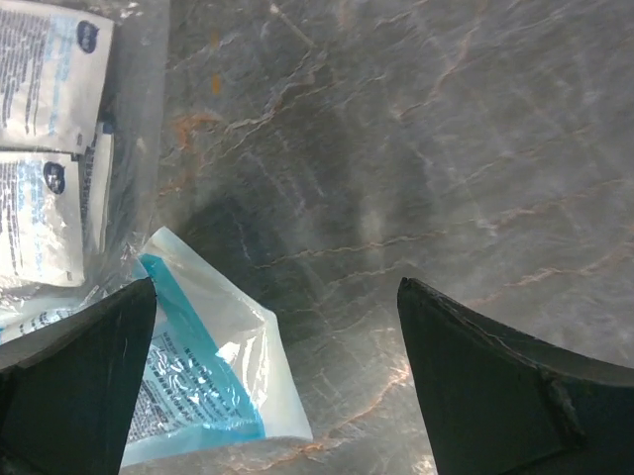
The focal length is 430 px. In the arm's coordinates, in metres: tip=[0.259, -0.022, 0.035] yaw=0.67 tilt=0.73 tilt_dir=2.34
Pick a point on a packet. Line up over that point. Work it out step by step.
Packet: pixel (36, 45)
Where the gripper would land: (282, 269)
Error right in the picture ~ -0.083 m
Error up in the picture ~ 0.082 m
Picture right, in the arm's axes = (cos(yaw), sin(yaw)) = (cos(0.67), sin(0.67)) = (0.784, 0.621)
Picture up, in the arm's axes = (-sin(yaw), cos(yaw)) = (-0.621, 0.784)
Move = error right * picture right + error up * picture up = -0.083 * (0.784, 0.621) + 0.082 * (-0.621, 0.784) = (-0.116, 0.013) m
Goal = tip + move = (0.259, -0.022) + (-0.116, 0.013) = (0.143, -0.009) m
Distance to move = sqrt((-0.116)**2 + 0.013**2) = 0.117 m
Lined up to begin with (within 0.02 m)? 0.117 >= 0.02, so no
